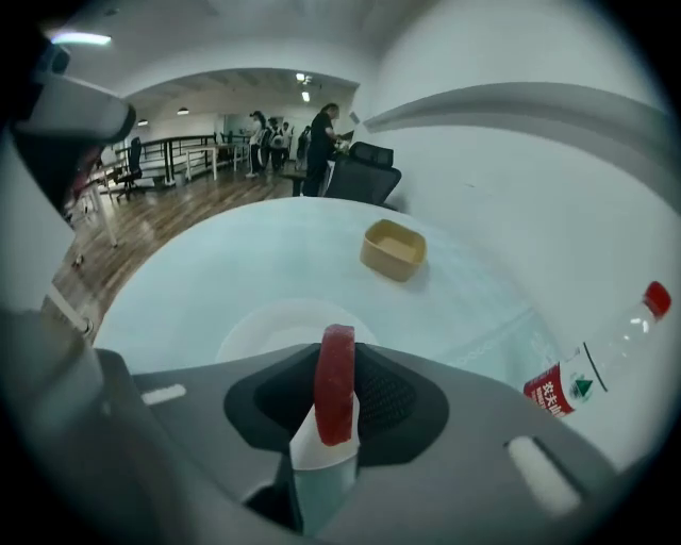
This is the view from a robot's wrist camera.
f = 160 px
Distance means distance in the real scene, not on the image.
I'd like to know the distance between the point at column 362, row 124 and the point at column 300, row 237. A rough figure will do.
roughly 283 centimeters
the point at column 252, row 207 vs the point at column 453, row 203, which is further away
the point at column 453, row 203
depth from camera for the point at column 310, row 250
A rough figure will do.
roughly 29 centimeters
